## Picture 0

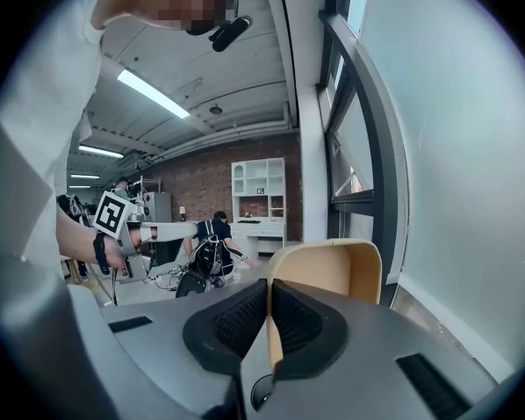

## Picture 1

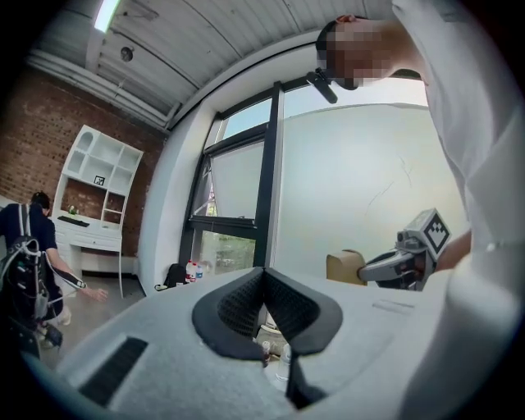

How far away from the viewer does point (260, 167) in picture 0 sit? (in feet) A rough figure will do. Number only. 8
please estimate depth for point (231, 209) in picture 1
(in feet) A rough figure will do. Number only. 4
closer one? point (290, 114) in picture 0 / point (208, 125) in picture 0 point (290, 114) in picture 0
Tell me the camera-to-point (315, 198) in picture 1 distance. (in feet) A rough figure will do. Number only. 2
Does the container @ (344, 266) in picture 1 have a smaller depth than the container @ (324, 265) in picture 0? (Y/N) N
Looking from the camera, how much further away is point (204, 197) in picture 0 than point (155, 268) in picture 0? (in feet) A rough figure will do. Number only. 3
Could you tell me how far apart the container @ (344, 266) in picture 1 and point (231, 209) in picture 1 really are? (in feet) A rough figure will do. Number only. 3
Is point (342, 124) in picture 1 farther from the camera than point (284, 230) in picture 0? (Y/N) N
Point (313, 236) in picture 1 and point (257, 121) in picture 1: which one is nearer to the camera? point (313, 236) in picture 1
